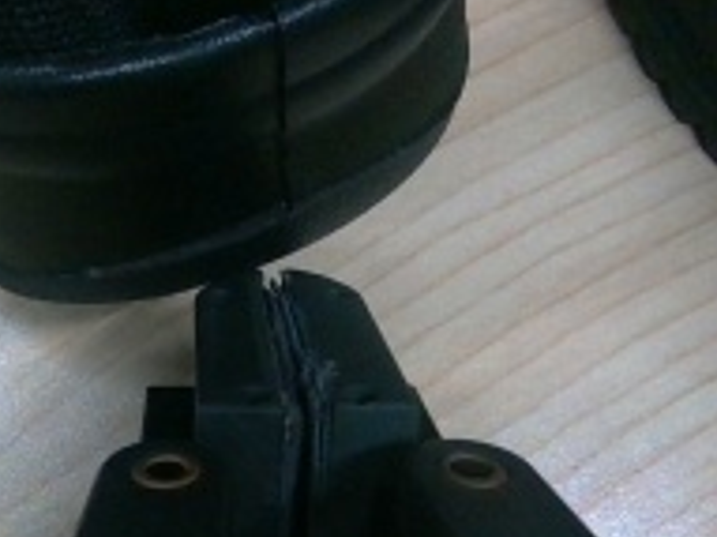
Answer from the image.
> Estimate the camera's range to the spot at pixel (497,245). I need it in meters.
0.132m
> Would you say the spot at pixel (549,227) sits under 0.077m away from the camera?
no
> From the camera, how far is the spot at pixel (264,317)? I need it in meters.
0.091m
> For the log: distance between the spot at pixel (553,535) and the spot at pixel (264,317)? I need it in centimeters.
3.8cm
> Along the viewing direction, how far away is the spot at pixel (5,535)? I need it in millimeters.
105mm
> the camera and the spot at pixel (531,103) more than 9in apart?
no
